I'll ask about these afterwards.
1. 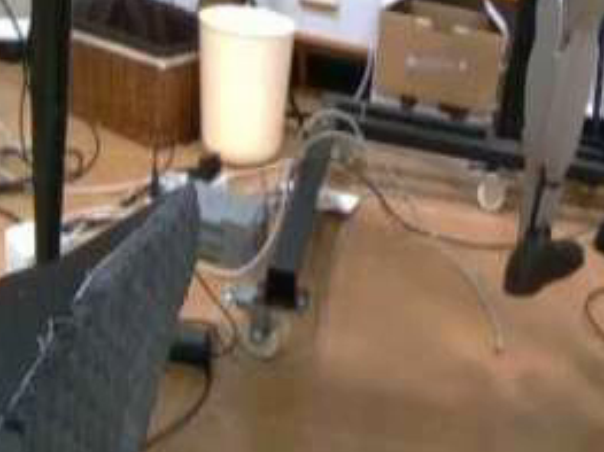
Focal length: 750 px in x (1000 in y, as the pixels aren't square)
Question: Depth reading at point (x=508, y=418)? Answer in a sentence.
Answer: It's 1.26 m away.

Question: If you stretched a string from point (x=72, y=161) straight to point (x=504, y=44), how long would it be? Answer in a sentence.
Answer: I'd say 1.16 m.

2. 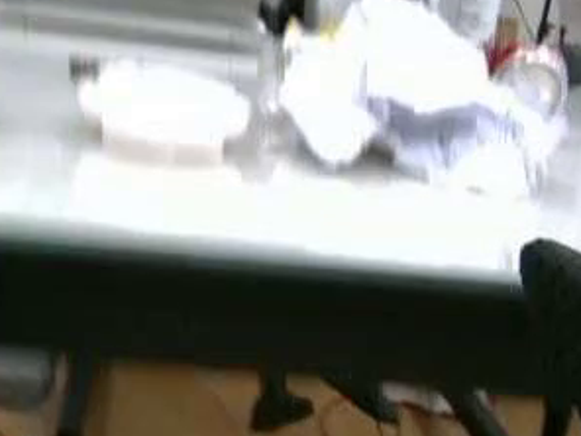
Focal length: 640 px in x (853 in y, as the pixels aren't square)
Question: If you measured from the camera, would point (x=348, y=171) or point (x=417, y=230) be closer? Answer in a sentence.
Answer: Point (x=417, y=230) is closer.

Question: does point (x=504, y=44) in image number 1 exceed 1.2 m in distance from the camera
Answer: yes

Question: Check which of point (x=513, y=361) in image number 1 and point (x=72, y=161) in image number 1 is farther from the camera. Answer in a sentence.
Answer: Point (x=72, y=161) in image number 1 is further.

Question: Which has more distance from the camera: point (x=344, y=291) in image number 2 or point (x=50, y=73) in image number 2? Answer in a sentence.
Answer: Point (x=50, y=73) in image number 2 lies farther out.

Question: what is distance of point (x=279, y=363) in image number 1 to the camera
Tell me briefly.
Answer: 1.34 m or so.

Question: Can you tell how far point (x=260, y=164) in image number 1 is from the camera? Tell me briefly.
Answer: Roughly 2.01 m from the viewpoint.

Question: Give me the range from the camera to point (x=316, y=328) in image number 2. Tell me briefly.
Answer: Somewhere near 0.26 m.

